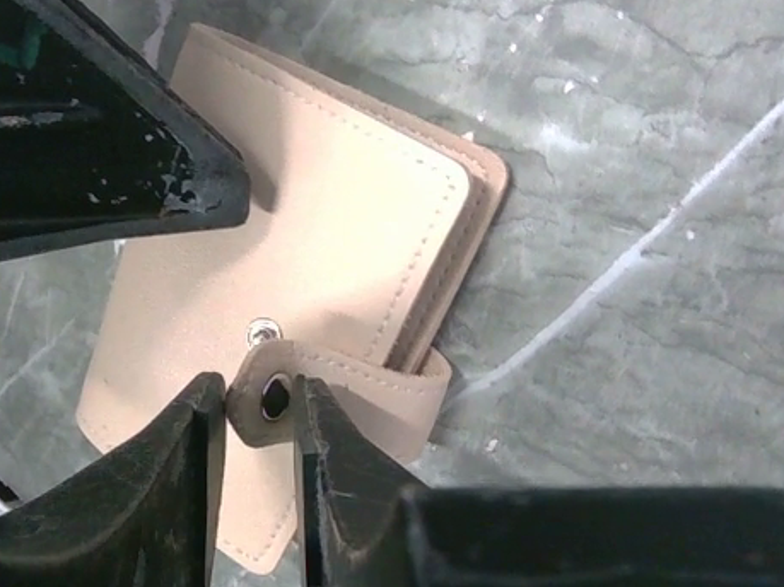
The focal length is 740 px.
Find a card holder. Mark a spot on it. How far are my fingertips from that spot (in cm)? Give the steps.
Where the fingertips would meet: at (259, 393), depth ≈ 14.9 cm
Card holder: at (303, 294), depth ≈ 15.3 cm
Forward = object depth - fingertip depth = 15.3 - 14.9 = 0.4 cm
Right of the fingertips ≈ 0.9 cm
Down from the fingertips ≈ -2.0 cm
Distance = sqrt(forward^2 + right^2 + down^2) = sqrt(0.4^2 + 0.9^2 + (-2.0)^2) = 2.2 cm
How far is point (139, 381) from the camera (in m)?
0.184
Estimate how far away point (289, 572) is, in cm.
19.1
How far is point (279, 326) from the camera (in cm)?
15.7
